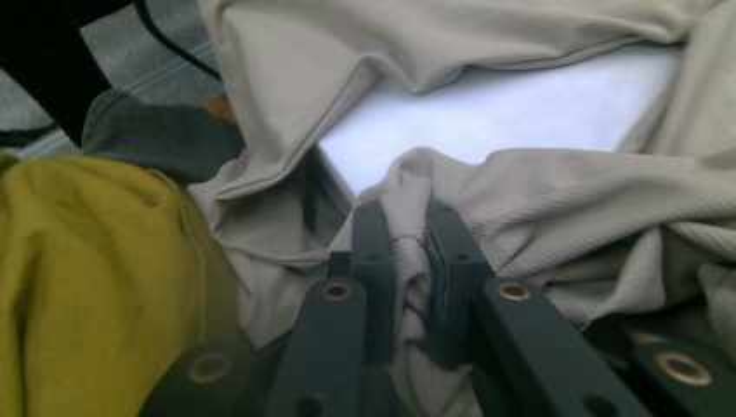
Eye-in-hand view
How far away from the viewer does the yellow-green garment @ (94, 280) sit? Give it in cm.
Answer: The camera is 17.4 centimetres from the yellow-green garment @ (94, 280).
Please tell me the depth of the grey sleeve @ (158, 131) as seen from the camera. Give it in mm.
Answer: Roughly 266 millimetres.
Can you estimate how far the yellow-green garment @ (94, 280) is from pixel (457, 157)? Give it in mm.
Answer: Around 172 millimetres, point to point.
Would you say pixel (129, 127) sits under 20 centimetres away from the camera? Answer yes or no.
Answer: no
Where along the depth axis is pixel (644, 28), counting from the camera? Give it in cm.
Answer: Approximately 15.5 centimetres.
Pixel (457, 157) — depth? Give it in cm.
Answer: Roughly 14.8 centimetres.
